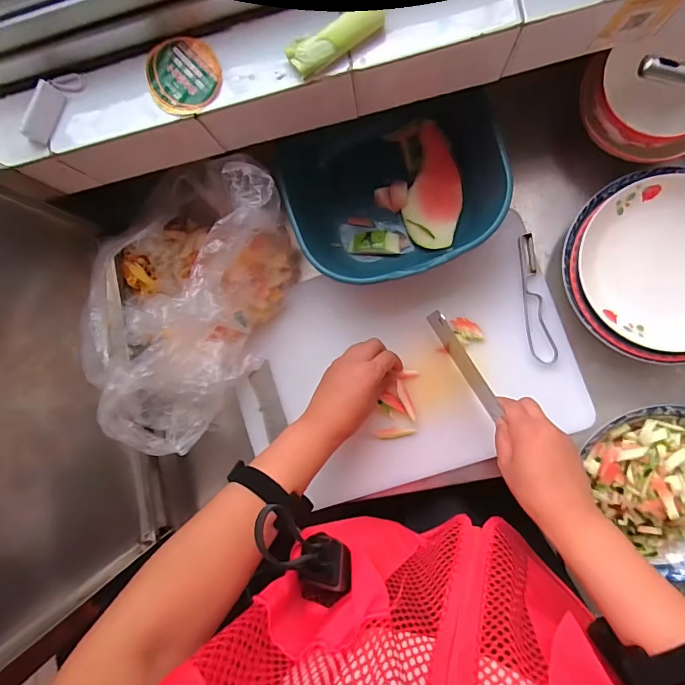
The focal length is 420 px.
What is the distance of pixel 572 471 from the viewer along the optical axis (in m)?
0.39

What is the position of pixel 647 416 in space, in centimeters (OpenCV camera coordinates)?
(34.4, 8.4, 47.6)

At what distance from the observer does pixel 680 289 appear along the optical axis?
0.49 m

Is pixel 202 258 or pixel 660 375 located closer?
pixel 202 258

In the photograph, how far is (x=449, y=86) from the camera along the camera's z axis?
44.6 cm

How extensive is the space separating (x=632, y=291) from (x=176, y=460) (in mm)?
637

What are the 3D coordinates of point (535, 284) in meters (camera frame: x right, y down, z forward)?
(0.244, -0.073, 0.533)

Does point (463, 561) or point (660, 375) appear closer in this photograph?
point (463, 561)

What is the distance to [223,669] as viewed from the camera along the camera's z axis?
11.35 inches

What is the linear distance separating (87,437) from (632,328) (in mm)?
707

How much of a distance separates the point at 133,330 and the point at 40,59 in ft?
0.94

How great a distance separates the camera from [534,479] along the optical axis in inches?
15.54

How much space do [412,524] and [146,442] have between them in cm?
38.8

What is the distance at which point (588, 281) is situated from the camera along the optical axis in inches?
19.11

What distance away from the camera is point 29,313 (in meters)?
0.48

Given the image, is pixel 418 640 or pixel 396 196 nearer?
pixel 418 640

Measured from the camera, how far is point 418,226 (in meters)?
0.54

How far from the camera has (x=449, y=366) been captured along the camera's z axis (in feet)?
1.78

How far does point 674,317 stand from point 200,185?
56.9 cm

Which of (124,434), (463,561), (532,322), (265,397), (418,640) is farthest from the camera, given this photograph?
(265,397)

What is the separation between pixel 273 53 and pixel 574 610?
59.6 centimetres

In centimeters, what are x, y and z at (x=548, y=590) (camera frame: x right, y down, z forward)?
(19.9, 23.9, 40.8)

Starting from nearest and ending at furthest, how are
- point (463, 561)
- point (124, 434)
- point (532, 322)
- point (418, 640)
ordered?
point (418, 640)
point (463, 561)
point (124, 434)
point (532, 322)
